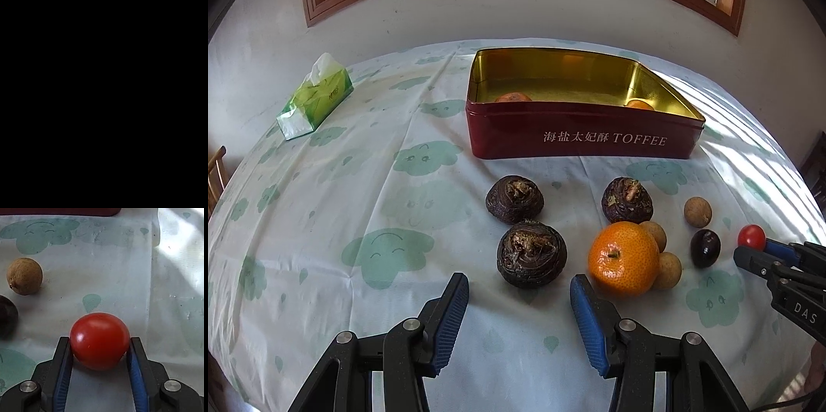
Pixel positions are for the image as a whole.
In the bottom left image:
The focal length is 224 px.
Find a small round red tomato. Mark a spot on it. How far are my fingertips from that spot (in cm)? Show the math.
Where the fingertips would meet: pixel (100, 348), depth: about 12.9 cm
Small round red tomato: pixel (99, 340), depth: about 10.4 cm
Ahead = object depth - fingertip depth = 10.4 - 12.9 = -2.5 cm
Right of the fingertips: about -0.1 cm
Down from the fingertips: about -1.1 cm
Straight-line distance = sqrt(ahead^2 + right^2 + down^2) = sqrt((-2.5)^2 + (-0.1)^2 + (-1.1)^2) = 2.7 cm
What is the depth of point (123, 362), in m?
0.123
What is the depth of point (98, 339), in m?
0.104
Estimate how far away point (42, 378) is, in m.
0.084
